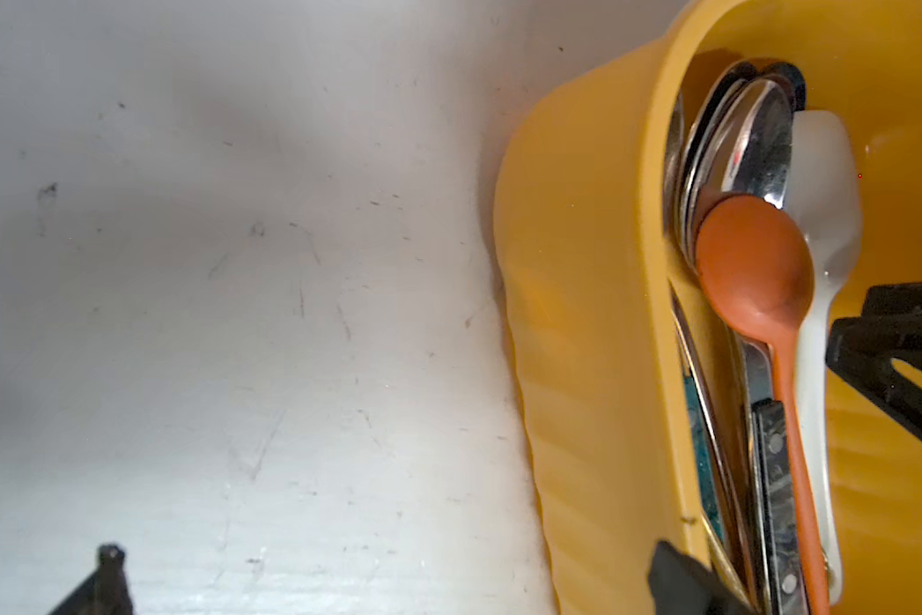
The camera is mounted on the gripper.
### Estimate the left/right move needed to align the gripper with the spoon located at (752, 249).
Right 115 millimeters.

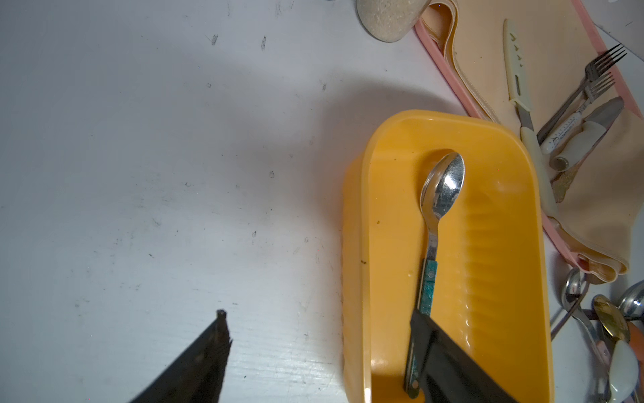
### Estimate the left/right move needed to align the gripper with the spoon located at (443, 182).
Right 117 millimeters.

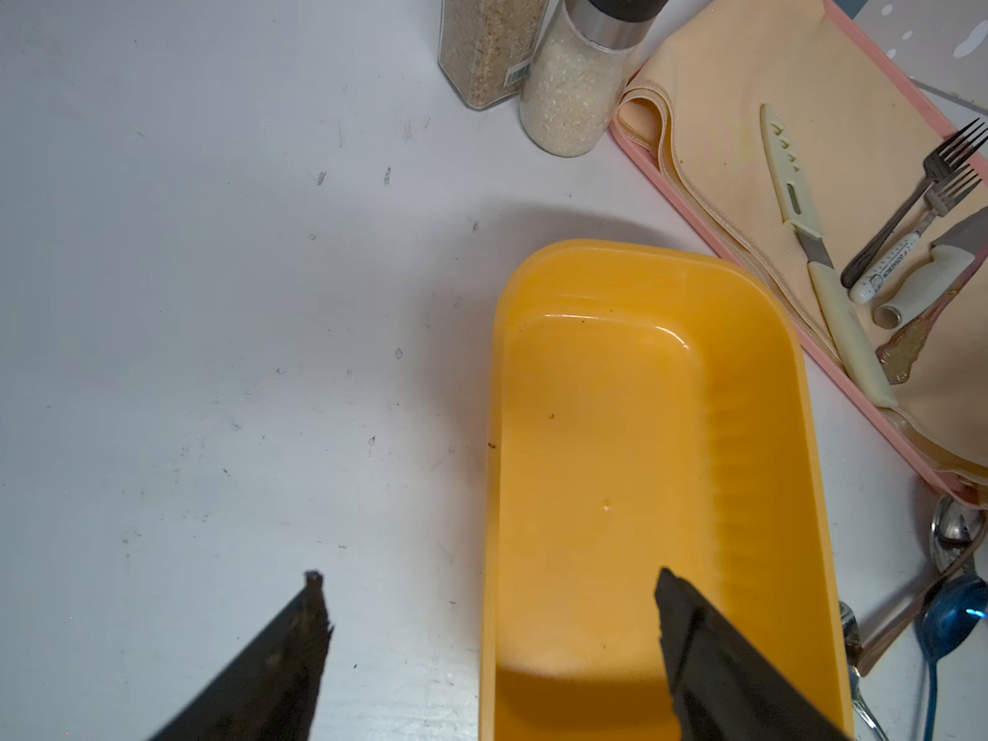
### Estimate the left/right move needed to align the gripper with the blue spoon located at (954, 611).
Right 293 millimeters.

